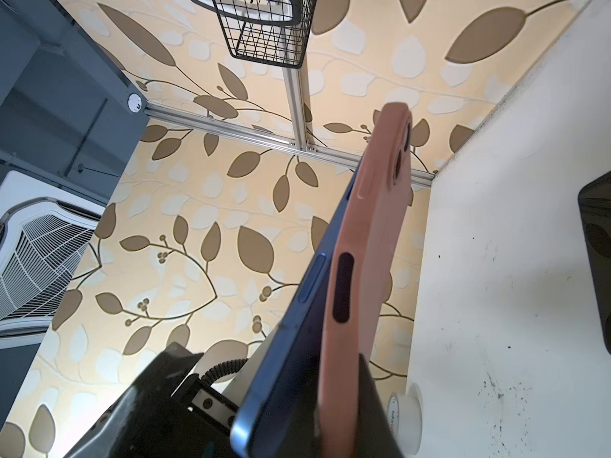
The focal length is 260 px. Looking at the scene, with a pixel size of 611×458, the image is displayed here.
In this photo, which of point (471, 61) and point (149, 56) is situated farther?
point (149, 56)

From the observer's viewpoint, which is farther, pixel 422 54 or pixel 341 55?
pixel 341 55

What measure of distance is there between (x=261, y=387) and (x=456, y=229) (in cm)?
54.2

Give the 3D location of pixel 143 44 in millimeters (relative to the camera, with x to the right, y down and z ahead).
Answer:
(-379, -412, 655)

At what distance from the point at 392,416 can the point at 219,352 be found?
46.1 centimetres

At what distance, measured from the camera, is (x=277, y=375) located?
0.074 m

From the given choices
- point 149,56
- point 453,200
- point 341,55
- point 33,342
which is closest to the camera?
point 341,55

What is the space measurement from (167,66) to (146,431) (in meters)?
0.778

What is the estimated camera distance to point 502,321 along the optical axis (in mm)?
312

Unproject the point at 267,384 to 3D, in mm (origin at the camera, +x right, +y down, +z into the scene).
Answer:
(-10, 40, 73)

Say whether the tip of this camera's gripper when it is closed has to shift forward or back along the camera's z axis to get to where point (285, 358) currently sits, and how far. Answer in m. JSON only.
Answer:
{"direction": "back", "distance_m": 0.018}

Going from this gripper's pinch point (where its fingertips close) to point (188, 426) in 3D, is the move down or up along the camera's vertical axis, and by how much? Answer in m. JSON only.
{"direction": "down", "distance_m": 0.067}

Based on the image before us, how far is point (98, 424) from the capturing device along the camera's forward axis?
14.6 centimetres

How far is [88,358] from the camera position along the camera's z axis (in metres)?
0.757

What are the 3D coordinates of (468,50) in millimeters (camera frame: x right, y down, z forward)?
(277, -284, 398)

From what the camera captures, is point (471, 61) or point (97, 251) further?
point (97, 251)

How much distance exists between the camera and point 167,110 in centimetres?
90.0

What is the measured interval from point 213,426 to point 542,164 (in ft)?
1.407

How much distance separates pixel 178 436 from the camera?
170mm

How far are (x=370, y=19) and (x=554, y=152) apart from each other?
337mm

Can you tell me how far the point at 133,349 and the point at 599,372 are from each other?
0.913m

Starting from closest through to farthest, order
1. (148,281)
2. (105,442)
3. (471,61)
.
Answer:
(105,442)
(471,61)
(148,281)

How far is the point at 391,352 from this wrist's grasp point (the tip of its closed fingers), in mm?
692

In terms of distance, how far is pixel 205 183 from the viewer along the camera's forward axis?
856mm

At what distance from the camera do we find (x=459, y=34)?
0.381m

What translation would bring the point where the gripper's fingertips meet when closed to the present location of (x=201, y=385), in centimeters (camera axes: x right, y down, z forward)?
(-8.2, 5.3, 9.6)

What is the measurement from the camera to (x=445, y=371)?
0.433 meters
